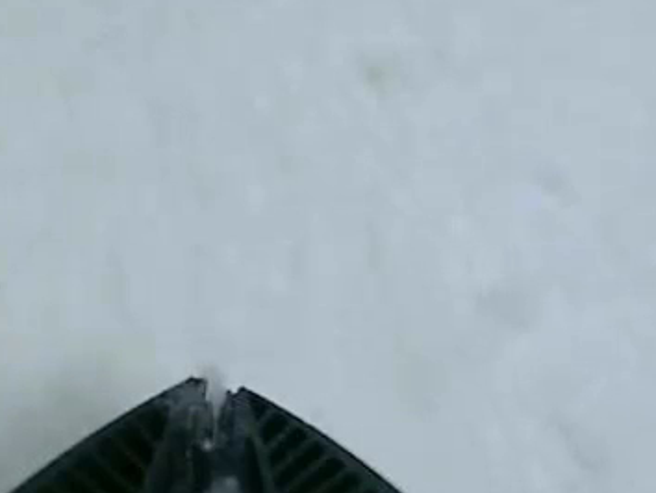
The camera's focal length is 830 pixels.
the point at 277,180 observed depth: 18.2 cm.
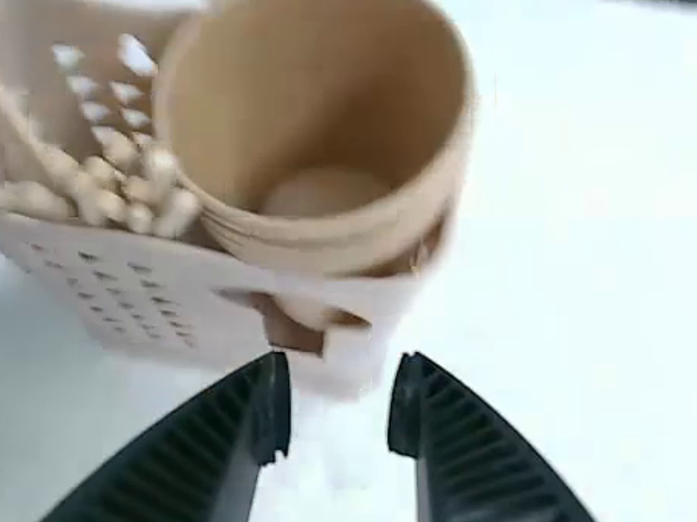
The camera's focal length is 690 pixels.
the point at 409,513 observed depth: 29.9 cm.
